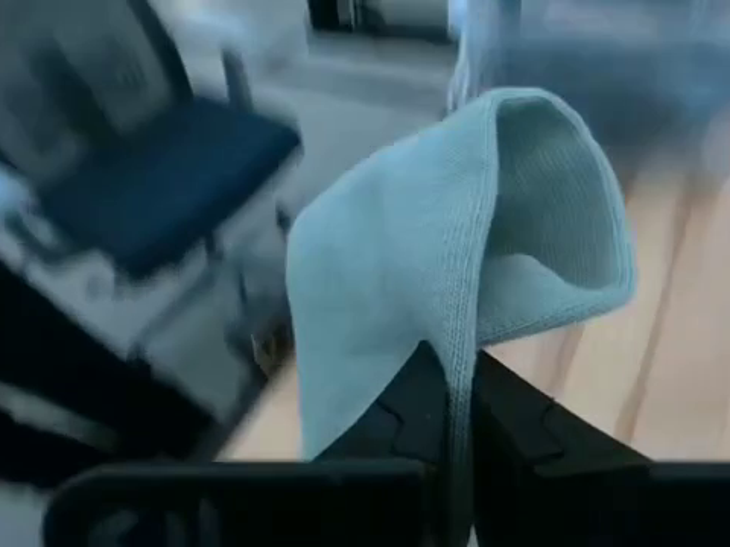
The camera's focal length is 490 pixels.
how far past the point at (x=215, y=164) is the point at (x=203, y=386), depth-wise
A: 18 inches
B: 13 inches
C: 6 inches
D: 9 inches
D
How far back from the lens is the point at (x=248, y=113)?
A: 103 inches
B: 47 inches
B
Assess if the point at (x=320, y=175) is at a larger distance from the camera than the point at (x=545, y=236).
A: No
B: Yes
B
The point at (x=25, y=84) is how far from the camera?
A: 44 inches
B: 27 inches
A
distance camera the point at (x=38, y=215)
A: 23 inches
B: 44 inches
B
I need the actual distance from the point at (x=25, y=84) to the point at (x=545, y=236), not the on-screen one.
A: 53 inches
B: 30 inches
C: 18 inches
A
